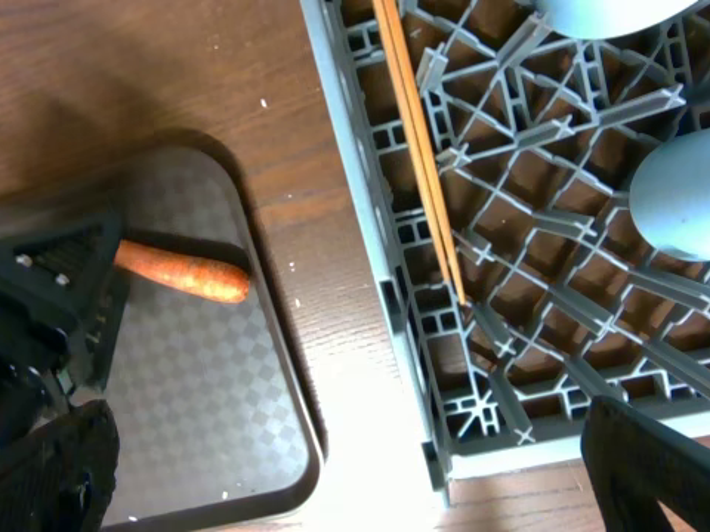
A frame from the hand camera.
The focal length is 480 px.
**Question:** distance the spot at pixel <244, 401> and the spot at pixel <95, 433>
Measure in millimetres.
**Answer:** 307 millimetres

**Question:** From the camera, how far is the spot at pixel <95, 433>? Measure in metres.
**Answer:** 0.09 metres

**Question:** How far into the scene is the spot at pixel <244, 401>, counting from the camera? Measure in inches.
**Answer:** 15 inches

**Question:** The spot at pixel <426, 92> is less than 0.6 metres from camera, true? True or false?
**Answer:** true

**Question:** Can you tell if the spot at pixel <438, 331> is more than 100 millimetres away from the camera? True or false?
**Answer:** true

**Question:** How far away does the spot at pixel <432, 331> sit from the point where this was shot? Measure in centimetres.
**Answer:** 35 centimetres

